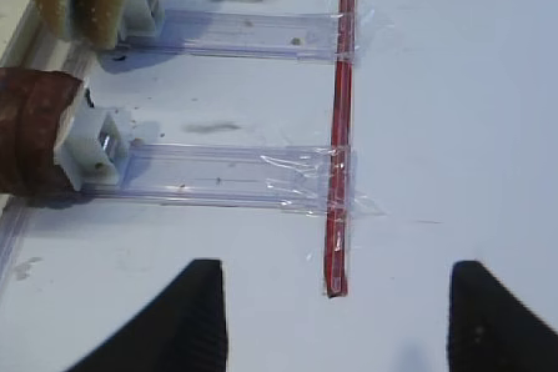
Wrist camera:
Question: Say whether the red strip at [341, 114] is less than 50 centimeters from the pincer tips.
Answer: Yes

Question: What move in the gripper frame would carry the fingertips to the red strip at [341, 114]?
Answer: Right 0.4 centimeters; down 4.6 centimeters; forward 24.5 centimeters

